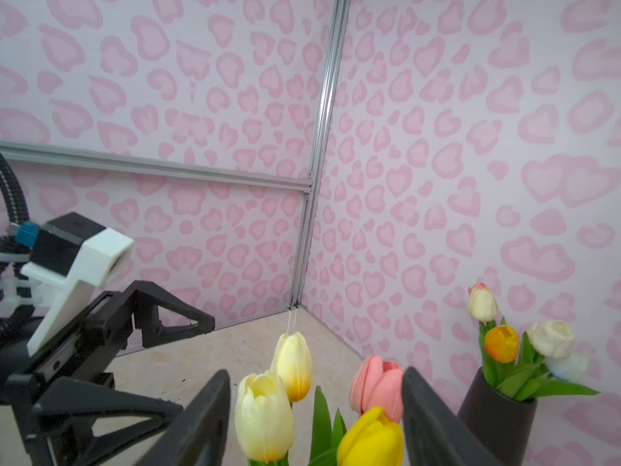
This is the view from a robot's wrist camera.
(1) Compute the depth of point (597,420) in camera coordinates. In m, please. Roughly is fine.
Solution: about 0.39 metres
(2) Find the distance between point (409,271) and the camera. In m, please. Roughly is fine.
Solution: about 0.63 metres
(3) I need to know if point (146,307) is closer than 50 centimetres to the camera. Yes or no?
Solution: yes
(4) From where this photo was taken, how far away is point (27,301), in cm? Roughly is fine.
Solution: about 19 centimetres
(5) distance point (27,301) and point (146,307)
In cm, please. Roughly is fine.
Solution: about 9 centimetres
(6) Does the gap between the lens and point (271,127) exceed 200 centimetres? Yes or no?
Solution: no
